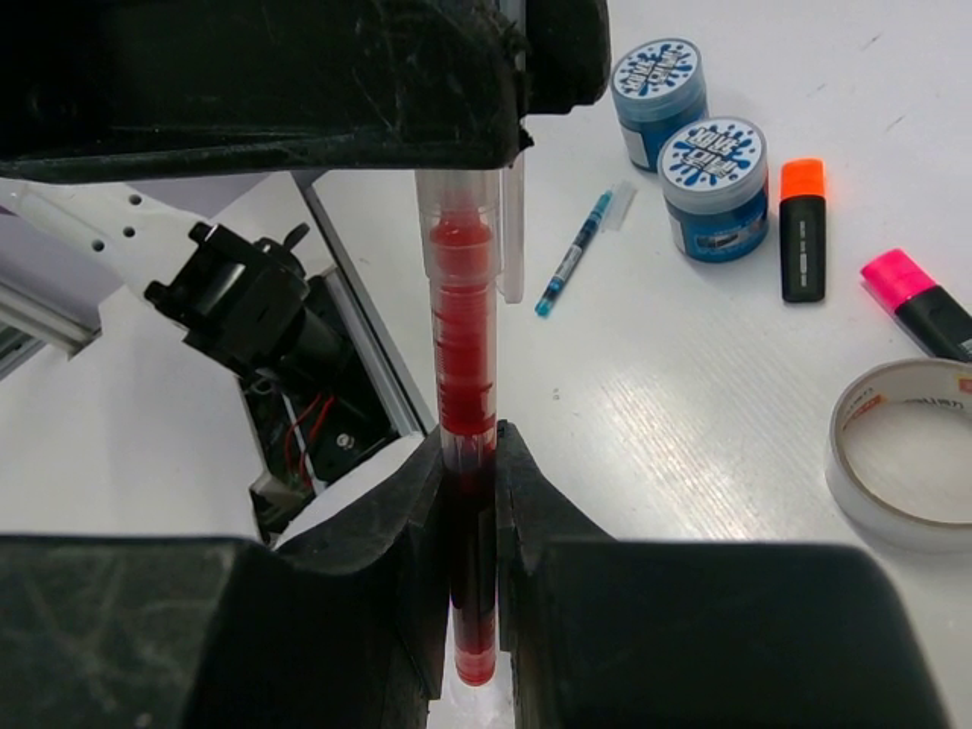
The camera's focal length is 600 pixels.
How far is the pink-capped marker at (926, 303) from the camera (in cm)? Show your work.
True size ~ 2.8 cm
Opposite edges: (904, 326), (942, 289)
Apparent size = sqrt((942 - 904)**2 + (326 - 289)**2) = 53 px
Depth = focal length * true size / apparent size = 600 * 2.8 / 53 = 31.7 cm
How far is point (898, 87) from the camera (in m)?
0.42
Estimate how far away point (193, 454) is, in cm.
51.5
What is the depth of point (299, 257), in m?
0.58
